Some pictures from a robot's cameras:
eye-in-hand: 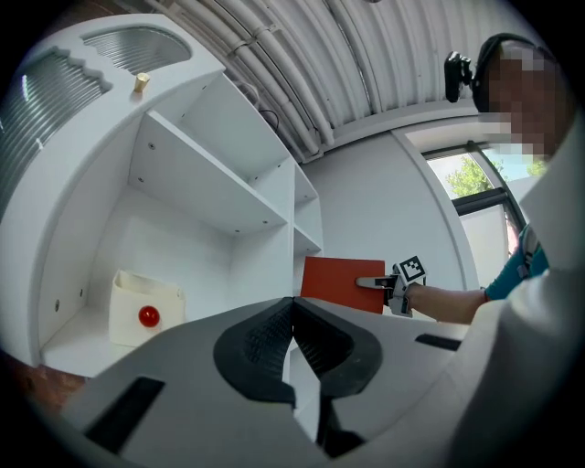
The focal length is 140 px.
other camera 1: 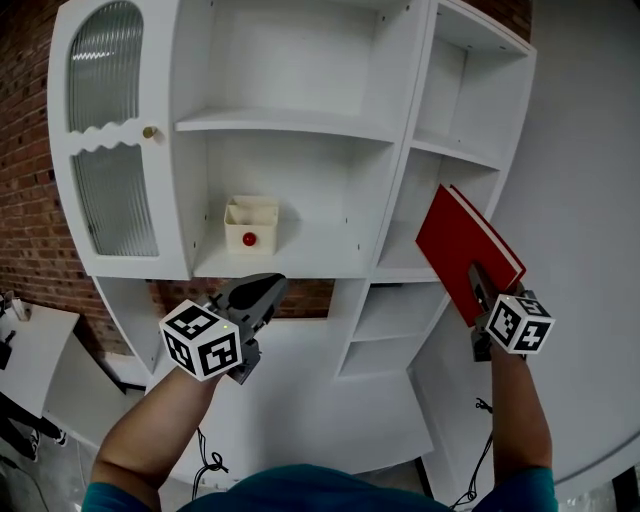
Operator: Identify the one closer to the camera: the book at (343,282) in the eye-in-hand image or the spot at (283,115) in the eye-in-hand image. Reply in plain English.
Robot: That would be the book at (343,282) in the eye-in-hand image.
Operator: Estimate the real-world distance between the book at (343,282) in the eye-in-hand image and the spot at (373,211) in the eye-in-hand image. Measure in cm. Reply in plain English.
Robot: I get 74.3 centimetres.
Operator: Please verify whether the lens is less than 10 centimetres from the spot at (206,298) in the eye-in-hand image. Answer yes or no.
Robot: No
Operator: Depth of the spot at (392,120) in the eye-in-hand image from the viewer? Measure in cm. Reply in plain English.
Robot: 90.9 centimetres from the camera.
